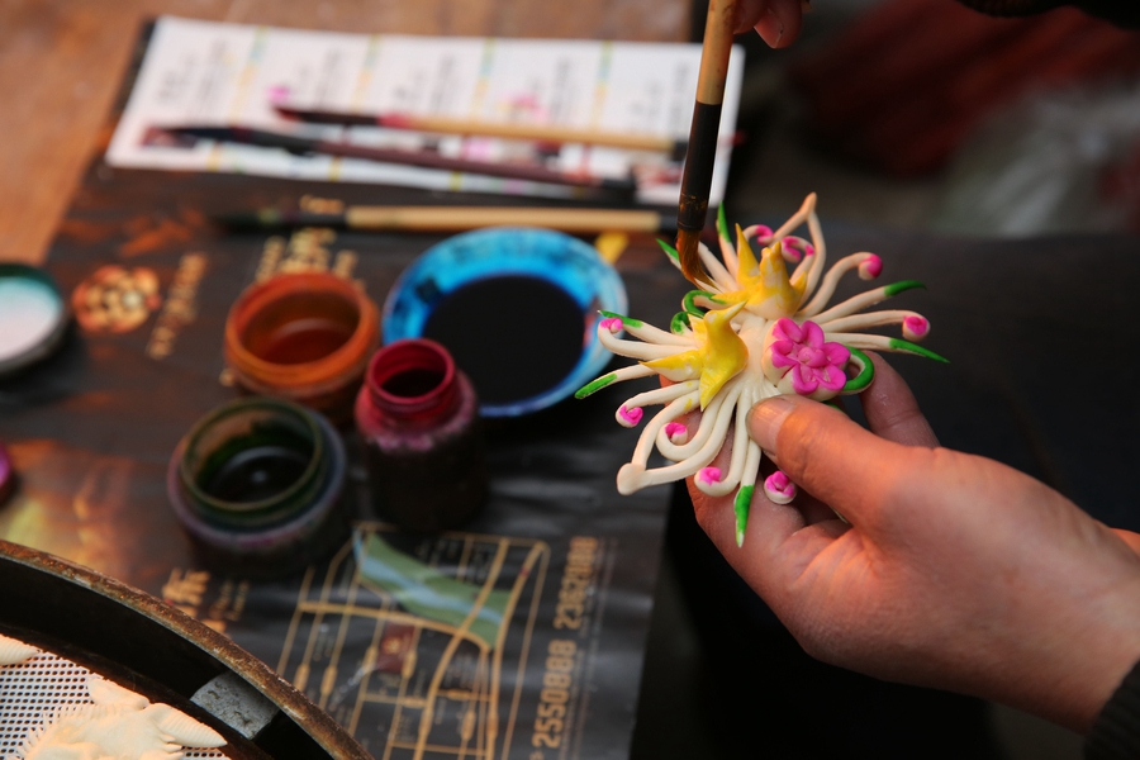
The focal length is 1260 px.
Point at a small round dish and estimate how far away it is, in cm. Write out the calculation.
Pixel: (509, 313)
Edges: (393, 290), (623, 310)
Size in pixels = sqrt((623 - 393)^2 + (310 - 290)^2) = 231 px
Physical size: about 8.7 cm
Depth = focal length * physical size / size in pixels = 1260 * 8.7 / 231 = 47.5 cm
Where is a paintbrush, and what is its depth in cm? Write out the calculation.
Pixel: (400, 156)
Edges: (165, 129), (636, 186)
Size in pixels = sqrt((636 - 165)^2 + (186 - 129)^2) = 474 px
Physical size: about 20.2 cm
Depth = focal length * physical size / size in pixels = 1260 * 20.2 / 474 = 53.7 cm
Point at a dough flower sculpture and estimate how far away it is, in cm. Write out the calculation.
Pixel: (750, 354)
Edges: (618, 473), (874, 255)
Size in pixels = sqrt((874 - 618)^2 + (473 - 255)^2) = 336 px
Physical size: about 9.9 cm
Depth = focal length * physical size / size in pixels = 1260 * 9.9 / 336 = 37.1 cm
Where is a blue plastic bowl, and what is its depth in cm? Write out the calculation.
Pixel: (512, 262)
Edges: (400, 275), (623, 308)
Size in pixels = sqrt((623 - 400)^2 + (308 - 275)^2) = 225 px
Physical size: about 8.6 cm
Depth = focal length * physical size / size in pixels = 1260 * 8.6 / 225 = 48.2 cm
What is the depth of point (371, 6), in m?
0.598
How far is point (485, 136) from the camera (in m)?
0.540
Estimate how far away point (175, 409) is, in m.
0.482
